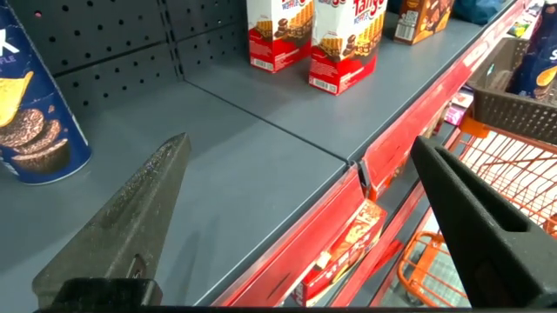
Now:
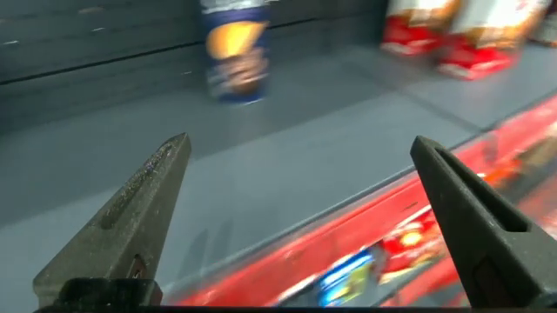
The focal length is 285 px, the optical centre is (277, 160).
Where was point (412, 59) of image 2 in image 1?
[280, 75]
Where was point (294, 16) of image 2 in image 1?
[125, 45]
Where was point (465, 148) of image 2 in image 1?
[333, 184]
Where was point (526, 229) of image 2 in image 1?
on the gripper
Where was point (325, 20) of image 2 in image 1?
[171, 43]
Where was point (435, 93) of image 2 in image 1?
[301, 117]
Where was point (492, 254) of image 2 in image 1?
on the gripper
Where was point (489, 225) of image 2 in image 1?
on the gripper
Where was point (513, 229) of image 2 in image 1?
on the gripper
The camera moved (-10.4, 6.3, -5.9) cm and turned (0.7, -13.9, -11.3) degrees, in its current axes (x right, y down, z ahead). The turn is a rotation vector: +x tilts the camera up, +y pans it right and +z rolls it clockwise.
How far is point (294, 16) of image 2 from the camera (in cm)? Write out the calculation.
Match in image 1: (125, 45)
Lens distortion: small
With the camera's turn undone = (125, 45) rotated by (-0.7, 13.9, 11.3) degrees = (227, 39)
Shift in x = 227 - 294 = -67 px
Pixels from centre = 227 - 277 = -50 px
Depth = (focal length * move right - pixels from centre * move ahead) / shift = (285 * (-10.4) - (-50) * (-5.9)) / (-67) = (-2964 - 295) / (-67) = -3259 / (-67) = 48.6 cm
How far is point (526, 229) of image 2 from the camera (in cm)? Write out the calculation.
Match in image 1: it moves with the camera, so can't triangulate
Depth by eye ≈ 7.7 cm
